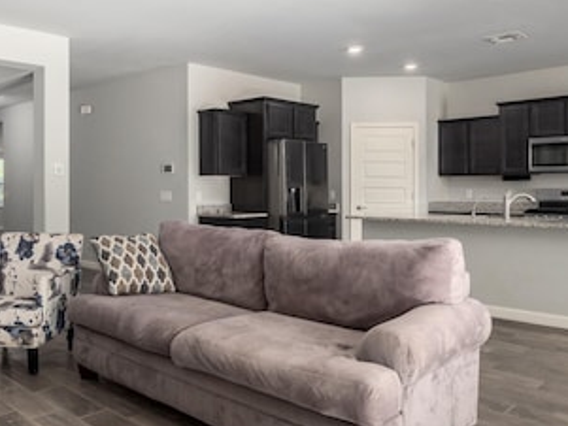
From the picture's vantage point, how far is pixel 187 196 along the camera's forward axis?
658 cm

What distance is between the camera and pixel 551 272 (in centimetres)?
509

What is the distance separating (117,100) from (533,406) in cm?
587

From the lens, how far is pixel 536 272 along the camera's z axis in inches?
203

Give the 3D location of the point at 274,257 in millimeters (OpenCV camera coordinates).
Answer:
(-72, 250, 3316)

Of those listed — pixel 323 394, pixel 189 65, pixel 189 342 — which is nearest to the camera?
pixel 323 394

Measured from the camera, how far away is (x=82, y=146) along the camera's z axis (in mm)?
7844

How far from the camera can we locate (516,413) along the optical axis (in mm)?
3247

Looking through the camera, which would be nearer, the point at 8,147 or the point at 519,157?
the point at 519,157

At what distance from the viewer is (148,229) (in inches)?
275

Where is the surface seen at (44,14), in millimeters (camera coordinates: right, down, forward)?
(-1979, -1642, 4404)

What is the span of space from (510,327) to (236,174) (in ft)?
11.0

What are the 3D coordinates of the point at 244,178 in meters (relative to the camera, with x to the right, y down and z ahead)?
(-0.53, -0.44, 7.13)

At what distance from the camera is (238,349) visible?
2515 mm

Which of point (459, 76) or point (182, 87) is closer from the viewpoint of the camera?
point (182, 87)

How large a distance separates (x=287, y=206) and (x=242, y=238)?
3176mm

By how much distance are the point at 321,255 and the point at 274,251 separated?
323 millimetres

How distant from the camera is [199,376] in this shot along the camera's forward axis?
8.90 feet

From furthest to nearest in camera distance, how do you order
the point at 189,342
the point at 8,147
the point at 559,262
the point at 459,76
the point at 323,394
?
the point at 8,147 > the point at 459,76 > the point at 559,262 > the point at 189,342 > the point at 323,394

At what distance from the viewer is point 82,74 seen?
683 centimetres

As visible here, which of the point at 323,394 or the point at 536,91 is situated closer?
the point at 323,394

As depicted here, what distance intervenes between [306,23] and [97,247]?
277 cm

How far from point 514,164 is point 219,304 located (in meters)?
5.16
